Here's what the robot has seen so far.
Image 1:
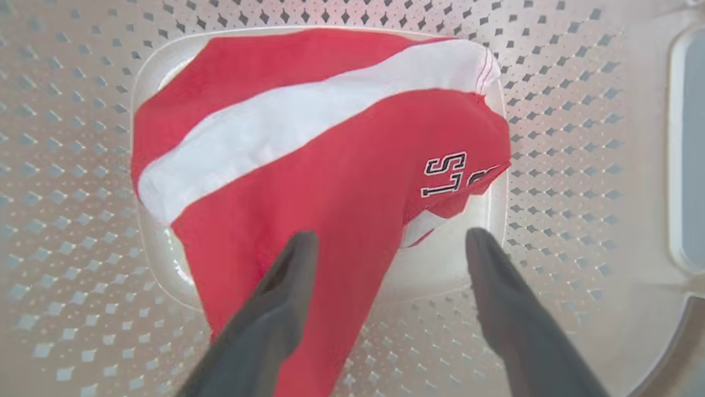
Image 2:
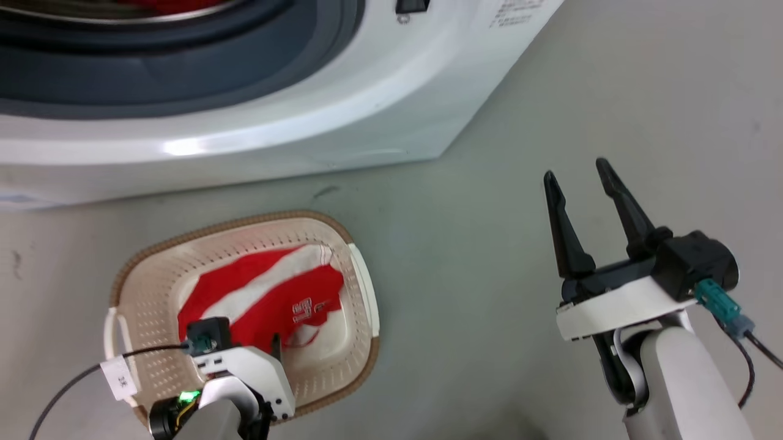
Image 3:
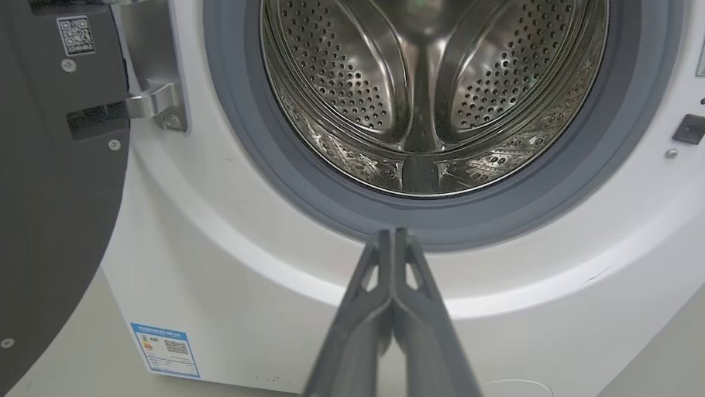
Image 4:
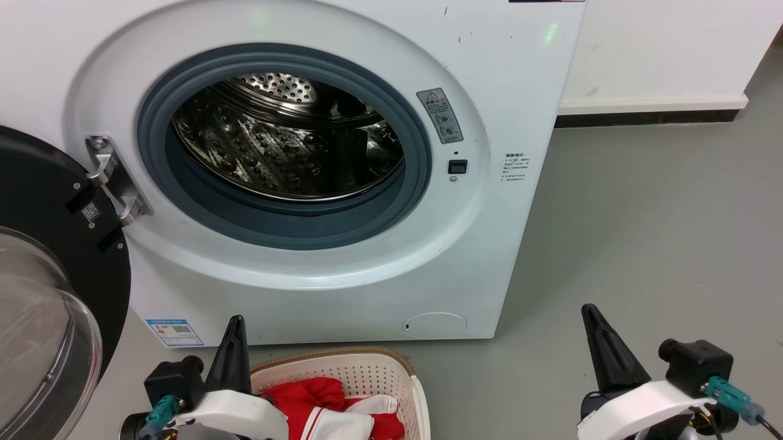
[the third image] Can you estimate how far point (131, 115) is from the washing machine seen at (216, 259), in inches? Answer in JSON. {"result_in": 6.2}
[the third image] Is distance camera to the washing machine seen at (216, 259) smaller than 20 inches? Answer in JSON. {"result": true}
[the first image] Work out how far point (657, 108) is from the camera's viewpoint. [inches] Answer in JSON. {"result_in": 6.4}
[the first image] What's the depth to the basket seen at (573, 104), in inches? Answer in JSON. {"result_in": 8.4}
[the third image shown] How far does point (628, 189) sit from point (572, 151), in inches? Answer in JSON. {"result_in": 2.3}
